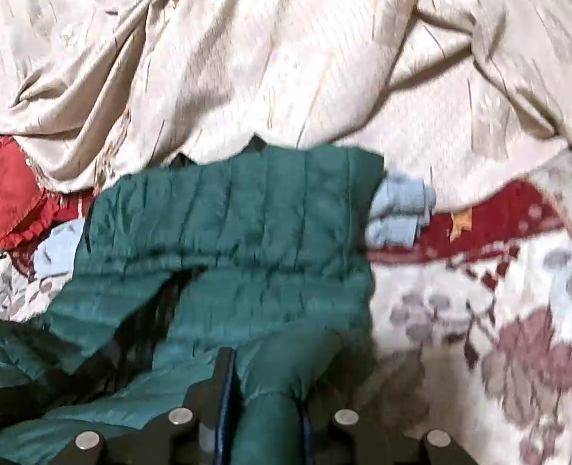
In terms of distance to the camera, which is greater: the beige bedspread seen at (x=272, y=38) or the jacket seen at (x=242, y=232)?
beige bedspread

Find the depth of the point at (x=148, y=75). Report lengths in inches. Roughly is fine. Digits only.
18

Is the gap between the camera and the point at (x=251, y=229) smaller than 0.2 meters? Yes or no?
No.

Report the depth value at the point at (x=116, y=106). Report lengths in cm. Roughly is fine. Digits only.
53

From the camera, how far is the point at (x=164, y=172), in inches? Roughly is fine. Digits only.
17

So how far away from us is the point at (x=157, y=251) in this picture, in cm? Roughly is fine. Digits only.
36

